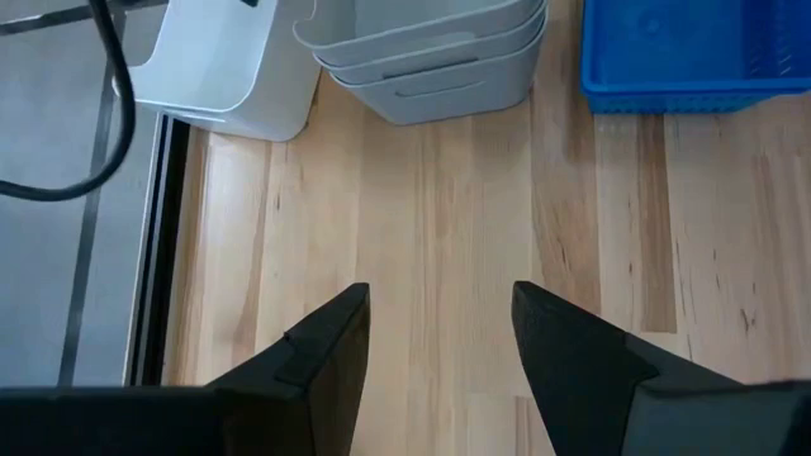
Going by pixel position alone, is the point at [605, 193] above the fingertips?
Yes.
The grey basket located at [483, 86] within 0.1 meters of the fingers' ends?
no
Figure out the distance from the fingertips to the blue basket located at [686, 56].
I'd put it at 0.283 meters.
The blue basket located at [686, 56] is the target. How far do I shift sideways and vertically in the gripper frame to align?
The gripper should go 0.179 meters to the right and 0.073 meters up.
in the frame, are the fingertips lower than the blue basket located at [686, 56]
Yes.
